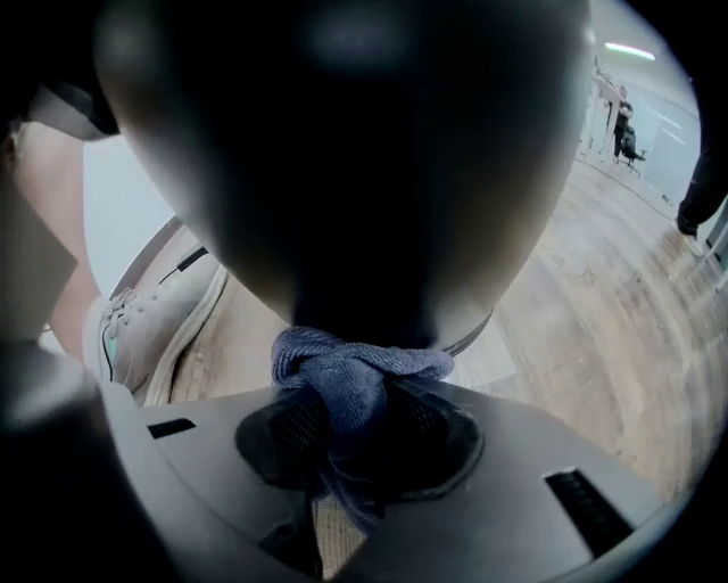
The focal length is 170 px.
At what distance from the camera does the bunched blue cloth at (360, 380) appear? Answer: 8.1 cm
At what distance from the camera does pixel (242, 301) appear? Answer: 20.7 cm
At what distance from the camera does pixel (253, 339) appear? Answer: 16.6 cm
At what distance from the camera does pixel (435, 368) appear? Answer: 9.4 cm
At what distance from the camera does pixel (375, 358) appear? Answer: 8.3 cm
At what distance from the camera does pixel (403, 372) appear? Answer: 8.8 cm
